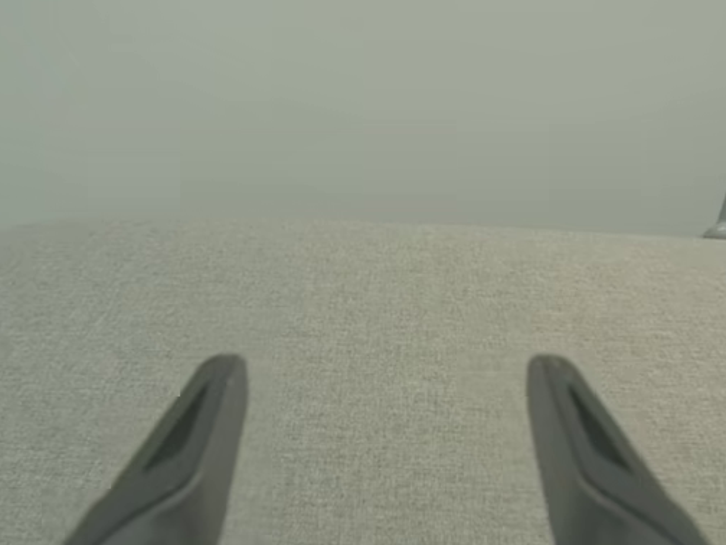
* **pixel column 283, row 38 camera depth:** 70.4cm
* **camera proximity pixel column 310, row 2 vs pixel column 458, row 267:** pixel column 458, row 267
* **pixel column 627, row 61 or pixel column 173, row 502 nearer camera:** pixel column 173, row 502
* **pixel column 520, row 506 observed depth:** 23.8cm
